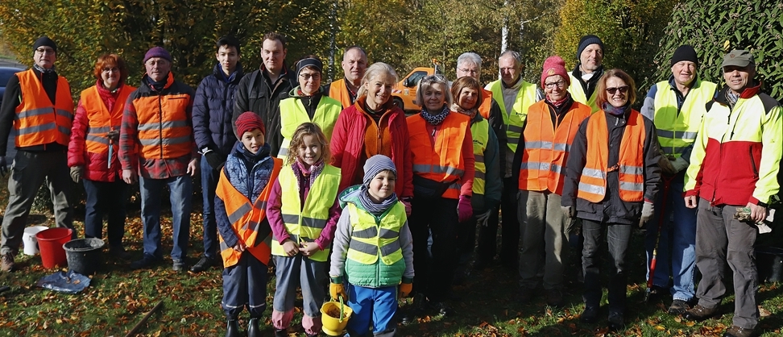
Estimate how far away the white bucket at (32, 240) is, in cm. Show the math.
Edge pixels: (38, 225), (25, 254)
True span ≈ 34.4 cm
Apparent span = √((38 - 25)² + (254 - 225)²) = 32 px
Focal length ≈ 580 px
Depth = focal length × true span / apparent span = 580 × 34.4 / 32 = 623.5 cm
